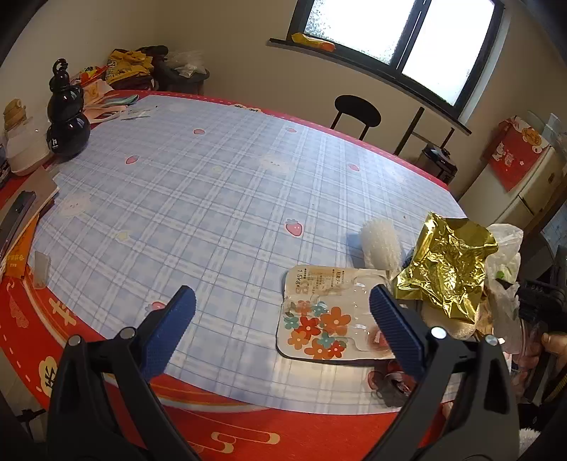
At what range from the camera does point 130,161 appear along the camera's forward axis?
31.4 centimetres

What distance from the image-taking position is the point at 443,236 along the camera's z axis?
0.236 m

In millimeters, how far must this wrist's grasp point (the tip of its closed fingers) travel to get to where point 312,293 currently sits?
113

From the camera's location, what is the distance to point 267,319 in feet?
0.713

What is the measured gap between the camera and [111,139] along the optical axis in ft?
1.122

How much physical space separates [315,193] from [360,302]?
205 mm

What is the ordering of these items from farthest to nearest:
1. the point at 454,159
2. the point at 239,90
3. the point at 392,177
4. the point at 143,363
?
the point at 454,159 > the point at 239,90 > the point at 392,177 > the point at 143,363

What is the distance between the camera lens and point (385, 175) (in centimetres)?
48.5

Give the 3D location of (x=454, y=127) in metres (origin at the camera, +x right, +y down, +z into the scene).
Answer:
(1.272, -0.747, 1.124)

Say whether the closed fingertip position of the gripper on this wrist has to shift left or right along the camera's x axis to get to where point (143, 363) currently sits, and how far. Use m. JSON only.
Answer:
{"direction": "left", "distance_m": 0.049}

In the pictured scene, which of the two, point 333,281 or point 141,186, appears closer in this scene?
point 333,281

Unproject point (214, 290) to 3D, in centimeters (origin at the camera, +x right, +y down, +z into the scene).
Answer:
(-7.6, 6.9, 22.3)

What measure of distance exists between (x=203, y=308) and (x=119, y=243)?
0.468ft

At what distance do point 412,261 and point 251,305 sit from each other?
0.672 feet

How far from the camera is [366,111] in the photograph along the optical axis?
2.934 ft

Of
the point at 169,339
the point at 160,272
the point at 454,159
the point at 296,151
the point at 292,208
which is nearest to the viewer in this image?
the point at 169,339

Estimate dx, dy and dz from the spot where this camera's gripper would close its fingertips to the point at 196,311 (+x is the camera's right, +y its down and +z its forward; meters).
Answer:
(-0.091, 0.052, 0.072)

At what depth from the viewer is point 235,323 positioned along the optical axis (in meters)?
0.206

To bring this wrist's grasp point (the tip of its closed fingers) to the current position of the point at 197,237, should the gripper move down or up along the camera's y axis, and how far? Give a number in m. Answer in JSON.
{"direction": "up", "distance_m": 0.023}

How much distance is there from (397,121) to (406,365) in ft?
5.089

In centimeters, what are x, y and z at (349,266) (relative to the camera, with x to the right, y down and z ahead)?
(9.0, 5.4, 28.7)

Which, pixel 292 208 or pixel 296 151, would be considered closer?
pixel 292 208

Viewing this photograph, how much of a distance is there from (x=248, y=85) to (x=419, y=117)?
1.144 m

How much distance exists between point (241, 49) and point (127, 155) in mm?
1057

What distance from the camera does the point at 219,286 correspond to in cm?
22.7

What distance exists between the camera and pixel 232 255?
255 millimetres

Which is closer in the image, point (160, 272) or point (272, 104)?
point (160, 272)
